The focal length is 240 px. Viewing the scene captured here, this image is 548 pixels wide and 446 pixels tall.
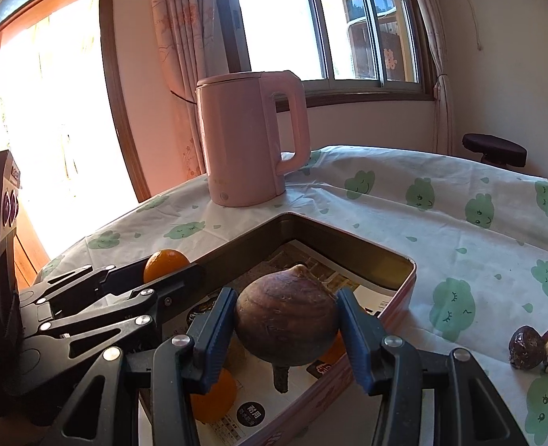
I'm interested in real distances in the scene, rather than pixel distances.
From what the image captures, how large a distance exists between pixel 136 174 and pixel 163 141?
0.189 m

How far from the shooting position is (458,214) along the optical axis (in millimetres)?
257

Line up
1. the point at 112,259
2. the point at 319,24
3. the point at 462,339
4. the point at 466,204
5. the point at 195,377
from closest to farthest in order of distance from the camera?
1. the point at 195,377
2. the point at 462,339
3. the point at 466,204
4. the point at 112,259
5. the point at 319,24

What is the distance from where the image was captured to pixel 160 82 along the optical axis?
80.6cm

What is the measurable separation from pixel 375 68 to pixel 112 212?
6.197ft

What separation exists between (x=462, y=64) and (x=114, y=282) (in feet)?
8.782

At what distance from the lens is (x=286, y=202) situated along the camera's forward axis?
1.263 ft

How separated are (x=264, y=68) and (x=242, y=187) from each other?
1031 mm

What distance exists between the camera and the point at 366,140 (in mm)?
1457

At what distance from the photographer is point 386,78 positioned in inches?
56.32

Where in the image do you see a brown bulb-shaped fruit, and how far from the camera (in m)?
(287, 320), 0.090 m

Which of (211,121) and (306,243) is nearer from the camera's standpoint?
(306,243)

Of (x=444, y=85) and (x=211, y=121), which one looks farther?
(x=444, y=85)

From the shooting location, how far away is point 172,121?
902 mm

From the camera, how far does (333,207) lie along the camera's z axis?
0.333m

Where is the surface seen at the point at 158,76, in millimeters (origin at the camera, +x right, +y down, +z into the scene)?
(-483, -605, 788)

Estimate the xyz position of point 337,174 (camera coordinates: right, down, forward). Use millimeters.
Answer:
(104, -79, 384)

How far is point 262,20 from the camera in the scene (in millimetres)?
971
